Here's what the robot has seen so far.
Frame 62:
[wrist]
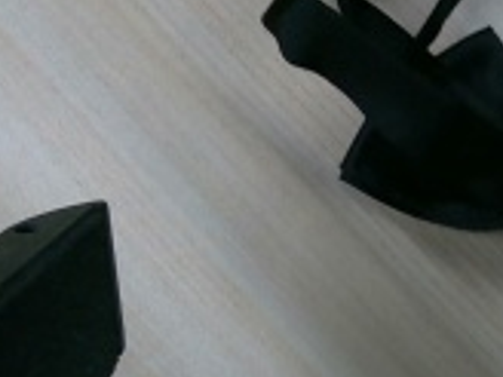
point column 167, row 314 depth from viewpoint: 0.164 m.
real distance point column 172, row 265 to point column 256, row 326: 0.024 m.
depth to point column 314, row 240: 0.159 m.
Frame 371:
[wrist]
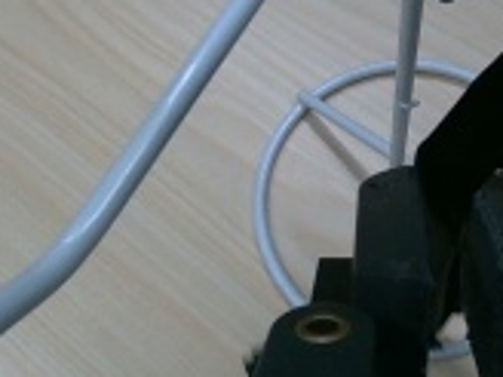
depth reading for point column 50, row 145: 0.325 m.
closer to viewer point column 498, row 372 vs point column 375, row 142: Point column 498, row 372.
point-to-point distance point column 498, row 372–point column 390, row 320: 0.015 m.
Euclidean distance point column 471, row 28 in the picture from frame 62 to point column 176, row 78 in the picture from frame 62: 0.073 m.
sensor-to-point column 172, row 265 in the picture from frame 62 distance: 0.164 m.
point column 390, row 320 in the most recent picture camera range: 0.075 m.
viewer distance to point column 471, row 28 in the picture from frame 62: 0.156 m.
